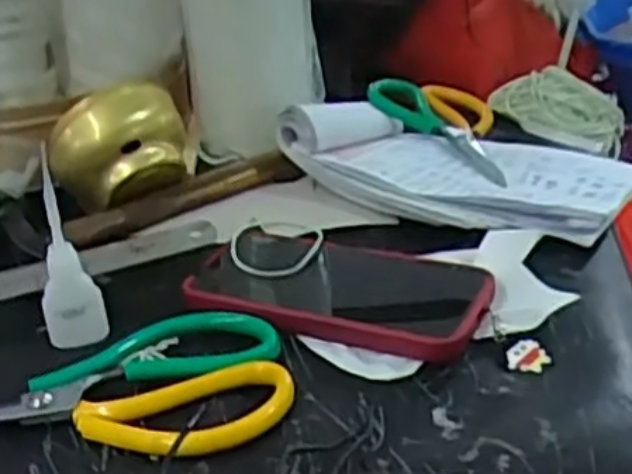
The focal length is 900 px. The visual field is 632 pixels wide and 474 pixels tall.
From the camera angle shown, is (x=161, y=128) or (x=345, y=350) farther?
(x=161, y=128)

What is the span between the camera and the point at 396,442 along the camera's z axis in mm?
413

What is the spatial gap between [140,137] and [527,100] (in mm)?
336

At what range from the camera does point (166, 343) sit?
48.4cm

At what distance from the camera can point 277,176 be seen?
66.1 cm

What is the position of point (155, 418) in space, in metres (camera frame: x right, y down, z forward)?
(-0.076, 0.087, 0.428)

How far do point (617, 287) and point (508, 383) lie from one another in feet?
0.371

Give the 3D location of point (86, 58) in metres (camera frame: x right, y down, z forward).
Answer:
(-0.182, -0.142, 0.709)

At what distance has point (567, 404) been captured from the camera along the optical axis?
419mm

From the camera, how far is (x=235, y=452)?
1.336 ft

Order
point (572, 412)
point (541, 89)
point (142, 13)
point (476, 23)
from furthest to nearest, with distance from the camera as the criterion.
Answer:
point (476, 23) → point (541, 89) → point (142, 13) → point (572, 412)

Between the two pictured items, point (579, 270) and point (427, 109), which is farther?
point (427, 109)

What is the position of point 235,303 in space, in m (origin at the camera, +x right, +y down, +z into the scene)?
(-0.044, 0.037, 0.498)

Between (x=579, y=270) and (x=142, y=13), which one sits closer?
(x=579, y=270)

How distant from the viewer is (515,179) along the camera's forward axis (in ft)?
2.096

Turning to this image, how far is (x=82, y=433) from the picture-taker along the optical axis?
1.379 ft

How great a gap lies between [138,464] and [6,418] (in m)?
0.072

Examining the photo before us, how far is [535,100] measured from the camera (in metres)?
0.758

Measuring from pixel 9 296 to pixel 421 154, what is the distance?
0.309 meters

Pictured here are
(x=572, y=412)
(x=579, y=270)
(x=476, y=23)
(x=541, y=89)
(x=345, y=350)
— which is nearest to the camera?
(x=572, y=412)

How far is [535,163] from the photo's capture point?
2.142ft

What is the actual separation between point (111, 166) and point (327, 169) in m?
0.146

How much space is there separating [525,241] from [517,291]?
0.173 ft
